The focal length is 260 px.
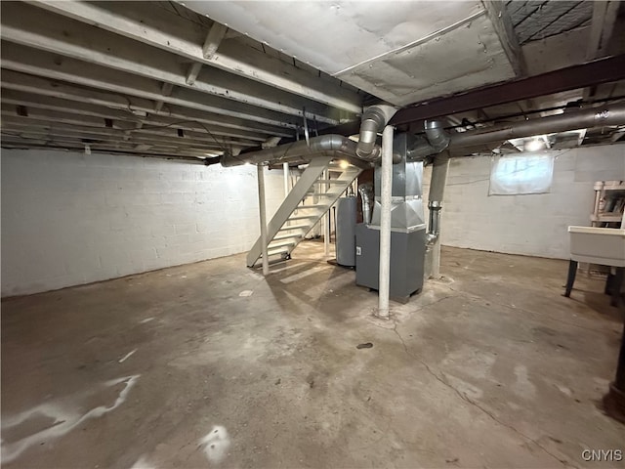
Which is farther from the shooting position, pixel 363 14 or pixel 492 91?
pixel 492 91

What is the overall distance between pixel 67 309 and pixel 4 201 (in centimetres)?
170

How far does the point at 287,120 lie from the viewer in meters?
2.81

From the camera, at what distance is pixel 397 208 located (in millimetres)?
2945

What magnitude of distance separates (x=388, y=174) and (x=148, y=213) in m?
4.06

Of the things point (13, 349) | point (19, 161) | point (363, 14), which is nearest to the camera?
point (363, 14)

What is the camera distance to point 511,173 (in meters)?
5.02

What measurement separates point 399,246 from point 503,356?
4.21 feet

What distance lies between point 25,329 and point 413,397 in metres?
3.61

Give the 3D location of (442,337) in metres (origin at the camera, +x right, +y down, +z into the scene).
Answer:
(1.14, 0.90, 2.25)

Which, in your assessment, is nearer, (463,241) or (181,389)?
(181,389)

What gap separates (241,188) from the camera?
553 cm

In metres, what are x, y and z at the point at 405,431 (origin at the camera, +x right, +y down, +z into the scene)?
(0.50, 1.05, 1.38)

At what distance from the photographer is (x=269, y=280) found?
12.6 ft

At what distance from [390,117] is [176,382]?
2673mm

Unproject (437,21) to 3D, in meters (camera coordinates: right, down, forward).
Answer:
(0.55, -0.93, 1.12)

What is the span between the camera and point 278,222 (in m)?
3.89

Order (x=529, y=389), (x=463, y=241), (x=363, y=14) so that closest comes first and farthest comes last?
(x=363, y=14) → (x=529, y=389) → (x=463, y=241)

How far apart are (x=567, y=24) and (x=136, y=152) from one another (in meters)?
5.00

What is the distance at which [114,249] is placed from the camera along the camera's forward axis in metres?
4.14

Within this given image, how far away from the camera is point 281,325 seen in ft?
8.27

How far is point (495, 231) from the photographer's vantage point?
207 inches

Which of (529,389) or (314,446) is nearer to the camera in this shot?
(314,446)
